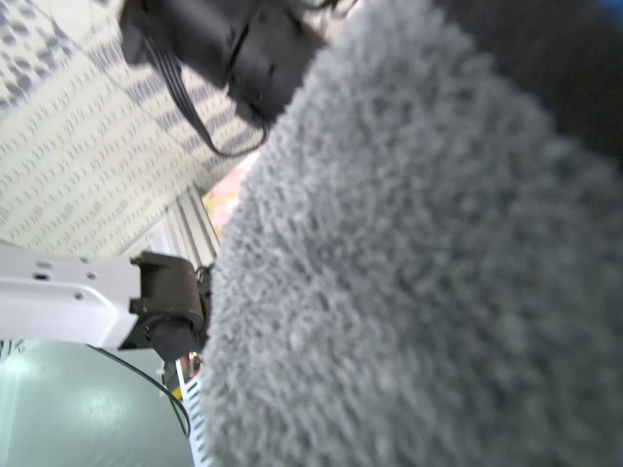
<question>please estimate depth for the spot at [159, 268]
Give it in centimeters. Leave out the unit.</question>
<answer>26.3</answer>
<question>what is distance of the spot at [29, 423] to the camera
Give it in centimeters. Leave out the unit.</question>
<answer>43.5</answer>
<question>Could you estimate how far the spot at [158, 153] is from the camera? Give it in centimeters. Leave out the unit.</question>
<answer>47.1</answer>
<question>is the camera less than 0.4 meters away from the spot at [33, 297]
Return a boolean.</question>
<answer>True</answer>
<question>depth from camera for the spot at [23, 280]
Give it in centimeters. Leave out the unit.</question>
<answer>17.4</answer>
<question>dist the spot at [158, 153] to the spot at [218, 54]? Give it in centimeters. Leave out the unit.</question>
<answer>42.4</answer>
